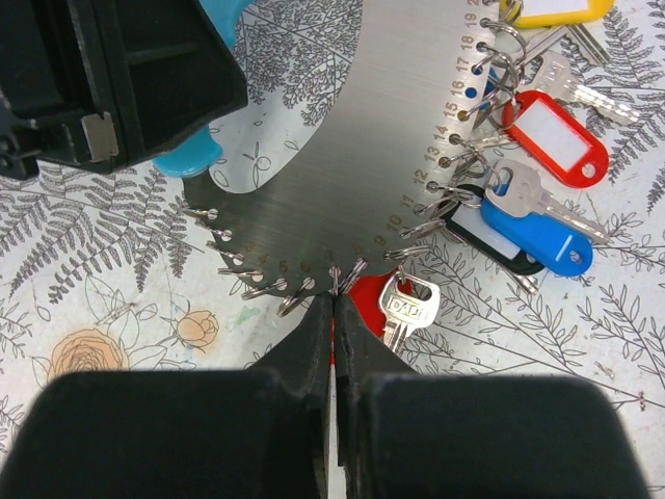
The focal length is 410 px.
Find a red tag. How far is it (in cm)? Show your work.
Pixel: (546, 129)
Endpoints: (519, 107), (601, 179)
Size in pixels = √((601 − 519)² + (179 − 107)²) = 109 px
Real size ≈ 4.4 cm
Depth = focal length × real size ÷ size in pixels = 410 × 4.4 ÷ 109 = 16.6 cm
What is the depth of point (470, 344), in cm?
16.5
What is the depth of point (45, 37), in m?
0.076
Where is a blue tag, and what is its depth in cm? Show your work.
Pixel: (551, 241)
Endpoints: (483, 203), (589, 266)
Size in pixels = √((589 − 483)² + (266 − 203)²) = 123 px
Real size ≈ 4.7 cm
Depth = focal length × real size ÷ size in pixels = 410 × 4.7 ÷ 123 = 15.7 cm
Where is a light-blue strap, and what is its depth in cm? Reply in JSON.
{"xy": [200, 151], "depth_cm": 14.4}
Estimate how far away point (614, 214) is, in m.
0.163
